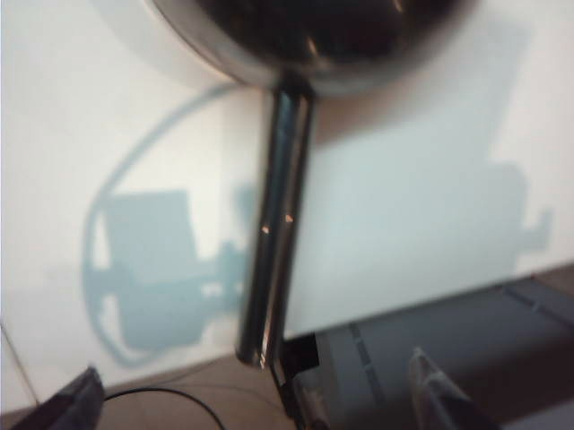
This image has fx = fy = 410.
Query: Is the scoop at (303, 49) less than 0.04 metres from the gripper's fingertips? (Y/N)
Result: N.
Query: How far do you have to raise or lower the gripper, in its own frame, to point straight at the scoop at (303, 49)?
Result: Up 0.065 metres.
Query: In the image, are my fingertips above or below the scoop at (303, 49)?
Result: Below.
